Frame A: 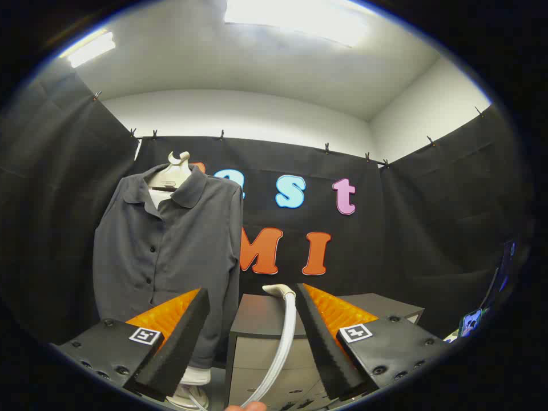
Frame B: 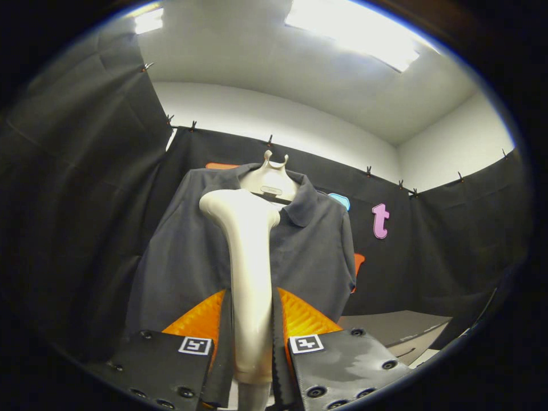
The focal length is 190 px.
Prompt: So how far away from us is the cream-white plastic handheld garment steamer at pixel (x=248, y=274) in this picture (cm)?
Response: 12.4

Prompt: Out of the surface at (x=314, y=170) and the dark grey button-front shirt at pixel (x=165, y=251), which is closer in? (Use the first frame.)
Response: dark grey button-front shirt at pixel (x=165, y=251)

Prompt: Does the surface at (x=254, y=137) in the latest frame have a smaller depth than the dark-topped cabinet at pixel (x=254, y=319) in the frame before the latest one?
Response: No

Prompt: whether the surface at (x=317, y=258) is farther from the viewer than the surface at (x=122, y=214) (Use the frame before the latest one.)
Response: Yes

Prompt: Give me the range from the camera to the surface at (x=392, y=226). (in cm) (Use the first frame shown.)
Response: 126.1

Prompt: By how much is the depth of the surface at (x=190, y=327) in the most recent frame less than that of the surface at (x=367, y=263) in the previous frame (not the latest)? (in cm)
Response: 112.7

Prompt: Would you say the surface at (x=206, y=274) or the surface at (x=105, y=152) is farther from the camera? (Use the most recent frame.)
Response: surface at (x=105, y=152)

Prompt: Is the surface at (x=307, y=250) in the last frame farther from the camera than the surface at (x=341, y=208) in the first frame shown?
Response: No

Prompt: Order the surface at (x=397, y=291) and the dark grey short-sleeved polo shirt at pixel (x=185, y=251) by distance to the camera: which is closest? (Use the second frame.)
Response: dark grey short-sleeved polo shirt at pixel (x=185, y=251)

